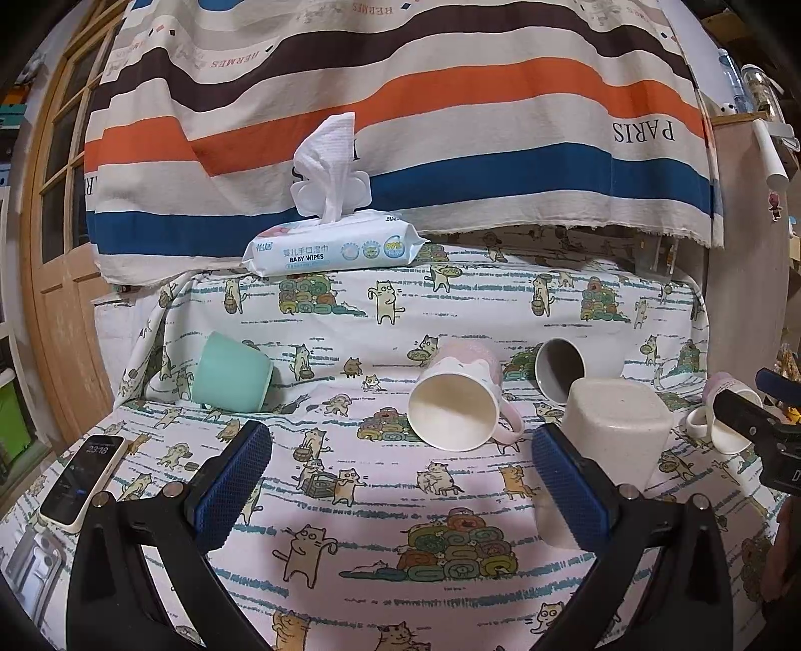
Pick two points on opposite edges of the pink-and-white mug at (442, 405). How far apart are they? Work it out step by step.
True size ≈ 9.0 cm
Edges: (408, 419), (501, 383)
Size in pixels = √((501 − 408)² + (419 − 383)²) = 100 px
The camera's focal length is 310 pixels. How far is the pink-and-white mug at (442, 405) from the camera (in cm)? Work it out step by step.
Depth = focal length × true size / size in pixels = 310 × 9.0 / 100 = 27.9 cm
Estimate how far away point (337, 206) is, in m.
0.361
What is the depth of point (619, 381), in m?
0.168
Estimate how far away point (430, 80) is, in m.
0.316
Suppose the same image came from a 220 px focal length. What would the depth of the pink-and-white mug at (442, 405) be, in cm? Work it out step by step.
Depth = focal length × true size / size in pixels = 220 × 9.0 / 100 = 19.8 cm
